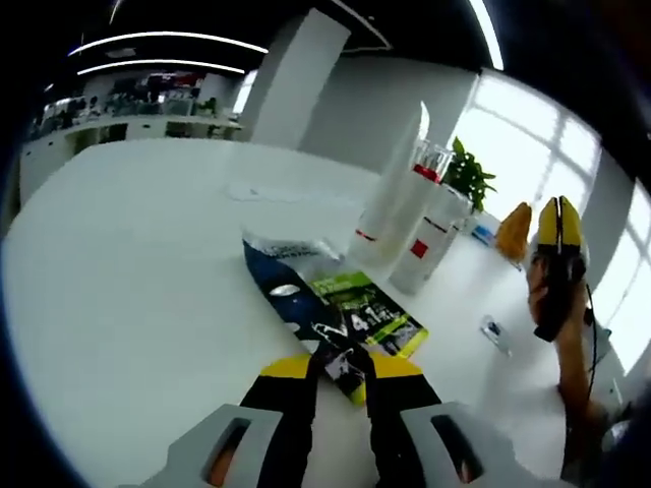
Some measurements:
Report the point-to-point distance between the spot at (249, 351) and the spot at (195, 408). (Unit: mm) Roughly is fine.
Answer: 46
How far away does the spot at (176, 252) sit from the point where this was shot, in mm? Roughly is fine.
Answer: 136
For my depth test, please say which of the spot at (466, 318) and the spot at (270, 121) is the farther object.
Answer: spot at (270, 121)
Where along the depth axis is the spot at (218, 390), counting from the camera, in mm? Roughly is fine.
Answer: 76
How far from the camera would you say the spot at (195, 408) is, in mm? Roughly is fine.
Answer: 63
